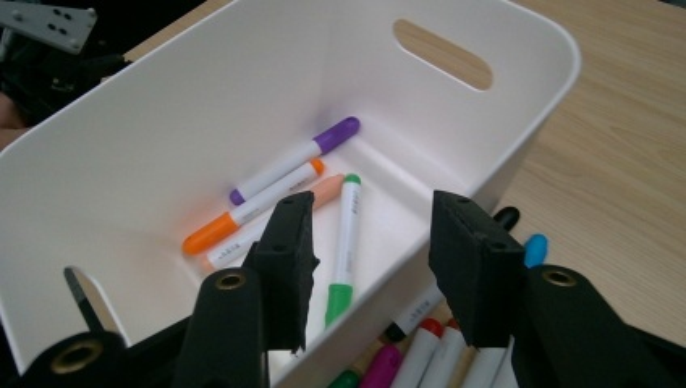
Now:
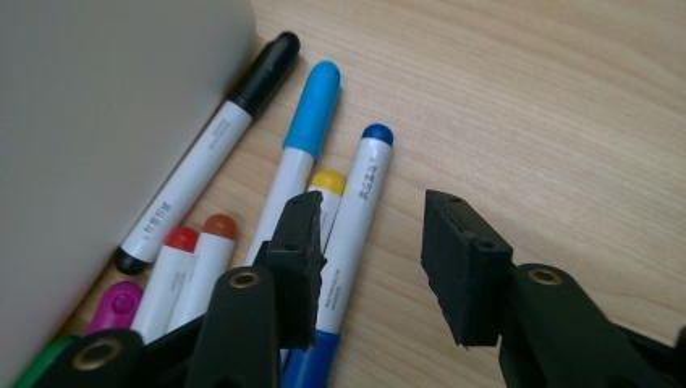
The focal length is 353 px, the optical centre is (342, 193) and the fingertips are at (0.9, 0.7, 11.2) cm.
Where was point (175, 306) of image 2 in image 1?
[426, 371]
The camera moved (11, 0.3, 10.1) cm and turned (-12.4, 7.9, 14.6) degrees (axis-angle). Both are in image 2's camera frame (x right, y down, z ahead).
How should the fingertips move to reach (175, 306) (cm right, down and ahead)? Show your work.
Match in image 1: (426, 371)
Lens distortion: small
Without the rotation = (426, 371) rotated by (12.4, -7.9, -14.6) degrees = (401, 263)
Parallax in x = 401 - 175 = 226 px
Pixels from centre = 401 - 342 = 59 px
Depth = (focal length * move right - pixels from centre * move ahead) / parallax = (353 * 11 - 59 * 10.1) / 226 = (3883 - 595.9) / 226 = 3287.1 / 226 = 14.5 cm
Right of the camera = (x - centre x) * depth / focal length = (175 - 342) * 14.5 / 353 = -6.9 cm
Down from the camera = (y - centre y) * depth / focal length = (306 - 193) * 14.5 / 353 = 4.6 cm
Offset = (right, down, depth) - fingertips = (-6.9, 4.6, 14.5) - (0.9, 0.7, 11.2) = (-7.8, 3.9, 3.3) cm
If I closed now, would that point be between the fingertips? no
